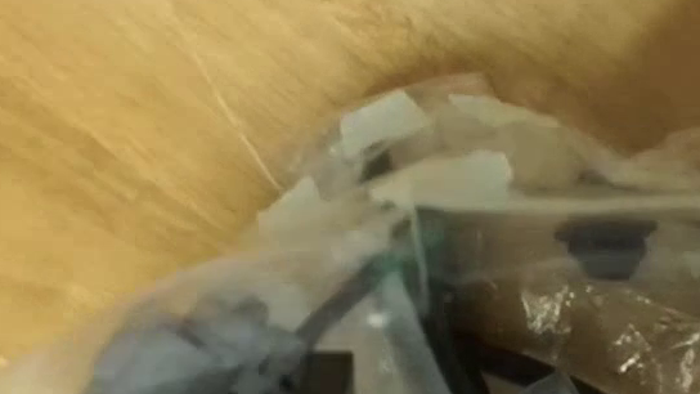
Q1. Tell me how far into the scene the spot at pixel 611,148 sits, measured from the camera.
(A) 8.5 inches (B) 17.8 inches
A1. A

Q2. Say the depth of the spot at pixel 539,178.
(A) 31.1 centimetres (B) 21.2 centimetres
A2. B

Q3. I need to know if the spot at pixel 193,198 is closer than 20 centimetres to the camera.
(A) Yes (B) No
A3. B

